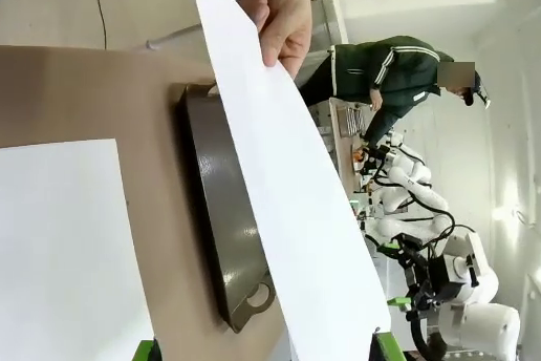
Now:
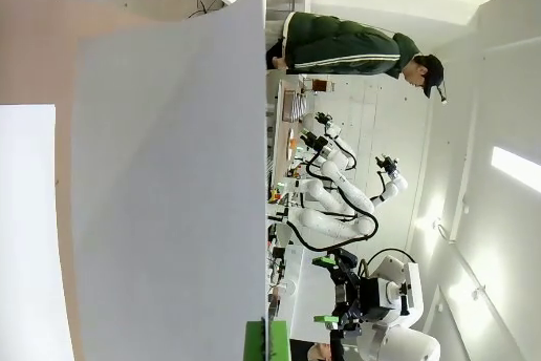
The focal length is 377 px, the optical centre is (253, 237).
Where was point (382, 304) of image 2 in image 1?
[451, 280]
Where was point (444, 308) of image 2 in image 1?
[535, 294]
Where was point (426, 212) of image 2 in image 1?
[502, 202]
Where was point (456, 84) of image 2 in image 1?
[501, 65]
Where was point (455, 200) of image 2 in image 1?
[527, 183]
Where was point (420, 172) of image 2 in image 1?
[490, 165]
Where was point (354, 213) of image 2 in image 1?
[430, 214]
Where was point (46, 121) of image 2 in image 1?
[108, 152]
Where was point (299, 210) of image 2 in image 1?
[376, 222]
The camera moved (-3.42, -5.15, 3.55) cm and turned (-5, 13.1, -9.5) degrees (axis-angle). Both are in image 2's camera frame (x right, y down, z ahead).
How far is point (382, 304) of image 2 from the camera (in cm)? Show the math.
Match in image 1: (451, 280)
Lens distortion: too large to triangulate
Estimated depth ≈ 61.4 cm
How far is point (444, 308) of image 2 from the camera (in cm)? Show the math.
Match in image 1: (535, 294)
Lens distortion: too large to triangulate
Estimated depth ≈ 338.4 cm
